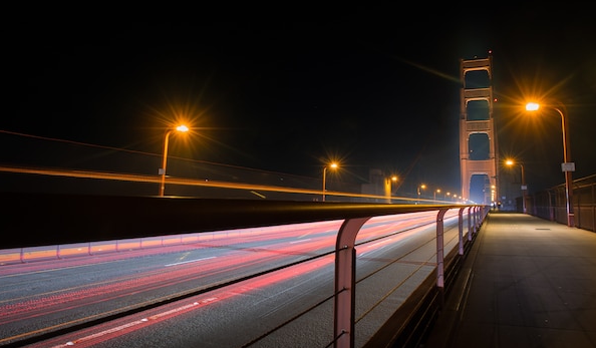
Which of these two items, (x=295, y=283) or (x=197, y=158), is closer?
(x=295, y=283)

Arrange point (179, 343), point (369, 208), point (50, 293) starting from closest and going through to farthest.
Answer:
point (369, 208) → point (179, 343) → point (50, 293)

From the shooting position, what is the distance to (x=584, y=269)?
222 inches

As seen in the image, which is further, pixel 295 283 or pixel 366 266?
pixel 366 266

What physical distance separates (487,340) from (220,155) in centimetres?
3653

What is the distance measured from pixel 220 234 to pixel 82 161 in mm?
7317

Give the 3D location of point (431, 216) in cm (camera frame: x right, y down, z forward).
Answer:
(1135, 358, 2881)

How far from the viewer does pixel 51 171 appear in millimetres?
6524

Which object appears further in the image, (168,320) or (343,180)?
(343,180)

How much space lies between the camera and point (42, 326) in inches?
143

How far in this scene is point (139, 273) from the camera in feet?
20.8

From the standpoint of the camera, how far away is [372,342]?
7.10 feet

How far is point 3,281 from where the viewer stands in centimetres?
590

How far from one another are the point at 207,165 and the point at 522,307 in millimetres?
20775

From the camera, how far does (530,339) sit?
2.91 m

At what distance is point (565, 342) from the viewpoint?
2823 millimetres

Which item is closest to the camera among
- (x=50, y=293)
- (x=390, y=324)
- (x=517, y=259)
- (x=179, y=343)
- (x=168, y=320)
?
(x=390, y=324)

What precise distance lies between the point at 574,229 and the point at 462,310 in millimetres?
14046

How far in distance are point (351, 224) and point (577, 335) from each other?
9.03 ft

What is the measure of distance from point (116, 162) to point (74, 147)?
2.04m

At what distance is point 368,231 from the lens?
52.0 feet

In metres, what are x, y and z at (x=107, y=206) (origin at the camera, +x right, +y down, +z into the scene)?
(-0.38, 0.06, 0.69)

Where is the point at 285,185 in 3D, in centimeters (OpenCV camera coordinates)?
(-104, 93, 2850)
